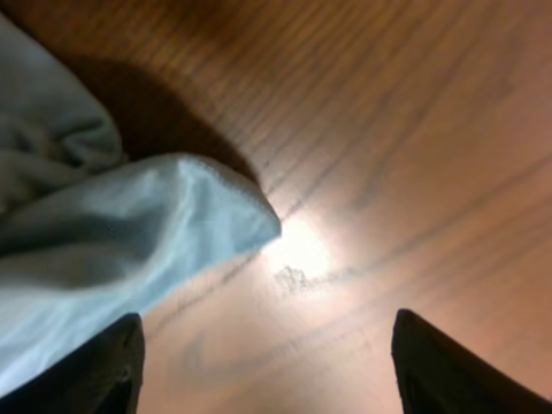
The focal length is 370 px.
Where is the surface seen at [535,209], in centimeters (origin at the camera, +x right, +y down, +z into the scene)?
(13.7, 0.2, 20.0)

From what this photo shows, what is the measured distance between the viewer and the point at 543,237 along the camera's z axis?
0.695 feet

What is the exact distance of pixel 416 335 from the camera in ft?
0.27

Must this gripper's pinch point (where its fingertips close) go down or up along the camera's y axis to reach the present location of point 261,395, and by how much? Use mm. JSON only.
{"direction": "down", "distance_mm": 75}

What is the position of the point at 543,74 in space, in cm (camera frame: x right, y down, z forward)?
(11.6, -5.8, 16.3)

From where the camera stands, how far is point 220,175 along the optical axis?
0.14 m

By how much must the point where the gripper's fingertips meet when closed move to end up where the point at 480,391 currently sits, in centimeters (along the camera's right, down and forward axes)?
(3.5, -0.5, -3.5)

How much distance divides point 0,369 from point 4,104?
11.0cm

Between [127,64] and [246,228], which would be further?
[246,228]

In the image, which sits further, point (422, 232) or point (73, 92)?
point (422, 232)

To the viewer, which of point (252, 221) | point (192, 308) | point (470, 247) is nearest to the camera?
point (252, 221)

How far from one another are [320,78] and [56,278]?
0.12 meters

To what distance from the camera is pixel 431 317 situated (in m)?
0.22

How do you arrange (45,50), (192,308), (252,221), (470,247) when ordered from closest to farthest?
1. (45,50)
2. (252,221)
3. (192,308)
4. (470,247)

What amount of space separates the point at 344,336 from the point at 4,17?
0.20 meters

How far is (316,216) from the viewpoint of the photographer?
16.9 centimetres

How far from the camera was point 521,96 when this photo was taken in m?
0.17

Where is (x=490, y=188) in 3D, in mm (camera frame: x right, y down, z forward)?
(106, -9, 186)

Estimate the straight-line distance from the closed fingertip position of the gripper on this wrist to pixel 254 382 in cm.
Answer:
13.2

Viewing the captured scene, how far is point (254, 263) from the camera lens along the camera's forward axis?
0.17m

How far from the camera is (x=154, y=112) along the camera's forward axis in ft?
0.43

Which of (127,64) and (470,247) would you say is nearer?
(127,64)

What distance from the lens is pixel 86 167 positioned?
0.431 ft

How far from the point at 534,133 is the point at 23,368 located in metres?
0.25

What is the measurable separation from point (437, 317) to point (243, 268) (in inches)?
4.97

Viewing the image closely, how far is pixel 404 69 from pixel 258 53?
59 millimetres

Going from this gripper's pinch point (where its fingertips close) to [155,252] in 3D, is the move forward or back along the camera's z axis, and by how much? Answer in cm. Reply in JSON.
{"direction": "forward", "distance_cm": 5.2}
